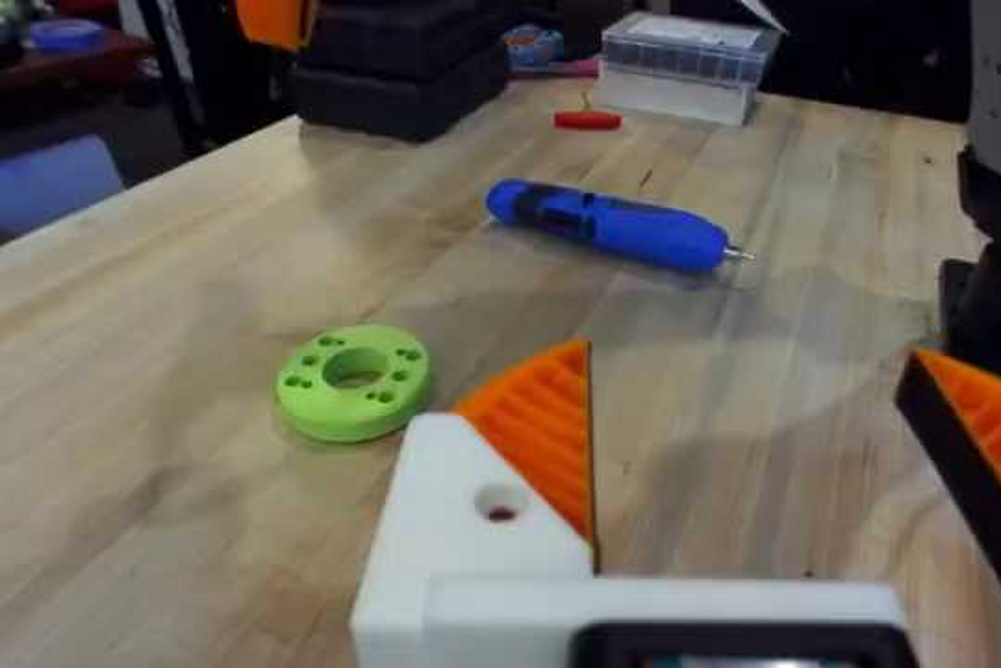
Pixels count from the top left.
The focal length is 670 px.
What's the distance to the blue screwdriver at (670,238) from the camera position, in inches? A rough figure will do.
Estimated at 20 in.
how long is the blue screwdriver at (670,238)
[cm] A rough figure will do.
Estimated 23 cm.
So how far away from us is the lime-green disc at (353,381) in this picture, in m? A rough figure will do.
Roughly 0.42 m.
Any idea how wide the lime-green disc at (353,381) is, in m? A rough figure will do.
About 0.08 m, judging by the image.
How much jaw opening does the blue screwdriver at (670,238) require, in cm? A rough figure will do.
My estimate is 4 cm.
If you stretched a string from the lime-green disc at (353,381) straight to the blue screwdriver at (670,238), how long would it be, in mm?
About 252 mm apart.
